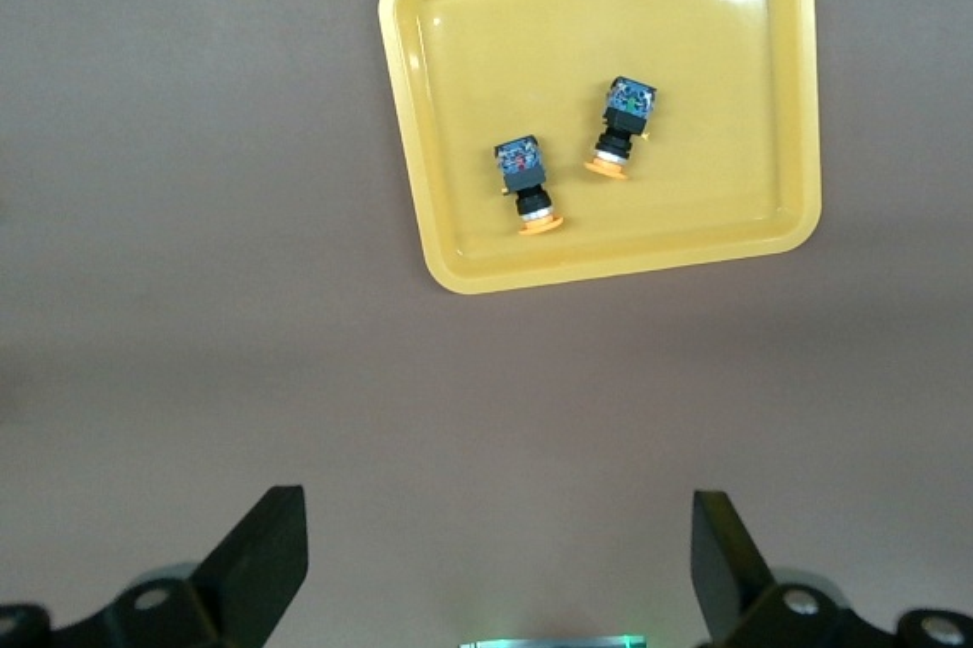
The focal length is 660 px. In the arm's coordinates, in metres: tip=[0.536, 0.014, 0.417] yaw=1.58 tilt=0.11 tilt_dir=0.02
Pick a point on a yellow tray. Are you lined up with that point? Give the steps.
Yellow tray: pixel (507, 41)
Spot straight below the gripper: (530, 230)
Offset right in the picture ≈ -0.016 m
Offset up in the picture ≈ 0.152 m
Picture right, in the arm's axes = (cos(yaw), sin(yaw)) = (cos(1.58), sin(1.58)) = (-0.009, 1.000)
Picture up, in the arm's axes = (-sin(yaw), cos(yaw)) = (-1.000, -0.009)
Move = offset right · picture right + offset up · picture up = -0.016 · (-0.009, 1.000) + 0.152 · (-1.000, -0.009) = (-0.152, -0.017) m
New position = tip + move = (0.536, 0.014) + (-0.152, -0.017) = (0.384, -0.003) m
Length of the move = √((-0.152)² + (-0.017)²) = 0.153 m
Lined up (within 0.02 m)? 0.153 ≥ 0.02, so no
